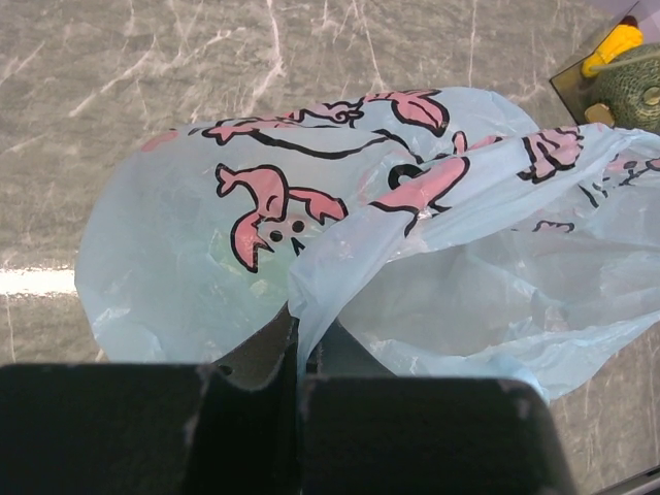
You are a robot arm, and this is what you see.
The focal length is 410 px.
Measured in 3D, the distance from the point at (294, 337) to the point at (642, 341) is 63.3 centimetres.
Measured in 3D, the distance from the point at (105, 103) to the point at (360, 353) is 30.0 centimetres.
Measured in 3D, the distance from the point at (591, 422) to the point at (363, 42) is 50.1 centimetres.
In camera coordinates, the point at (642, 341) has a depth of 54.4 centimetres.
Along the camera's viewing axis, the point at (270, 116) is 35.6 centimetres out.
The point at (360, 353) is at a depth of 8.7 centimetres.
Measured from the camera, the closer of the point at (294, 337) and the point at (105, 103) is the point at (294, 337).
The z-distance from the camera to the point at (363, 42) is 42.2 centimetres.
